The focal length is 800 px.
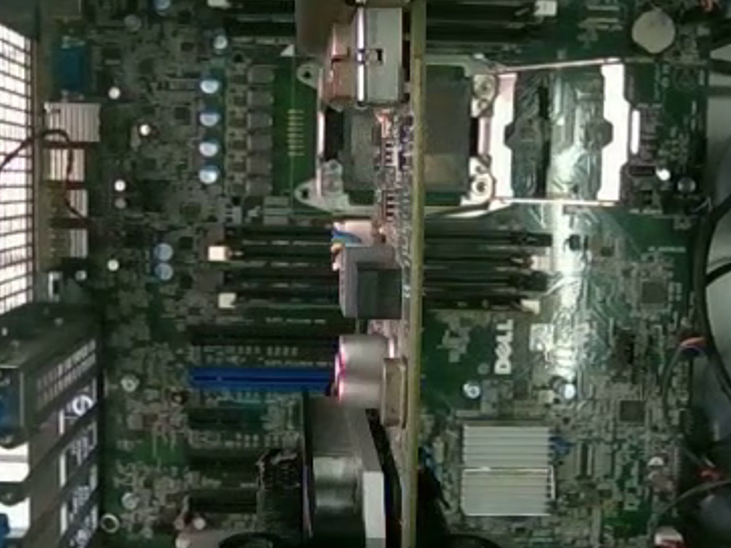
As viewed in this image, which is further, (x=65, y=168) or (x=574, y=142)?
(x=574, y=142)

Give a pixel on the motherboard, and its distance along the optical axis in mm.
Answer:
(596, 342), 390 mm

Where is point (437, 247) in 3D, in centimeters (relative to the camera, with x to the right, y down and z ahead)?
(3.3, -1.3, 37.8)

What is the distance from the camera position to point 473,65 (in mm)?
369

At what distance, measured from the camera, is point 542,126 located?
37.6 cm

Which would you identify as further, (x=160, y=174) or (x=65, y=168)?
(x=160, y=174)

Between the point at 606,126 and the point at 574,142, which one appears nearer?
the point at 606,126

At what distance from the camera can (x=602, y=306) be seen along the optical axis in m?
0.388

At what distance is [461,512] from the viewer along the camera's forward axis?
0.393m

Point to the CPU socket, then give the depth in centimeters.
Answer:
(556,138), 37.6 centimeters

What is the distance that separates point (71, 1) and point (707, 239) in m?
0.307

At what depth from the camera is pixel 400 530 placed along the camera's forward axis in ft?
0.389

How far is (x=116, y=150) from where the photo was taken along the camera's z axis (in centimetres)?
36.4

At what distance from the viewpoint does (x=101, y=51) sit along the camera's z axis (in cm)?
35.9

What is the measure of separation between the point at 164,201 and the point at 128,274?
39 millimetres

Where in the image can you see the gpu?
(378, 257)

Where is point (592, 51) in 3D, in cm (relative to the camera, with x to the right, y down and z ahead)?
(10.5, -10.4, 37.4)

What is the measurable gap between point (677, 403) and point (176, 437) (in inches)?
9.55

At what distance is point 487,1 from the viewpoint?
1.200 feet

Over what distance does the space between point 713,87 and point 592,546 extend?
23.0 cm
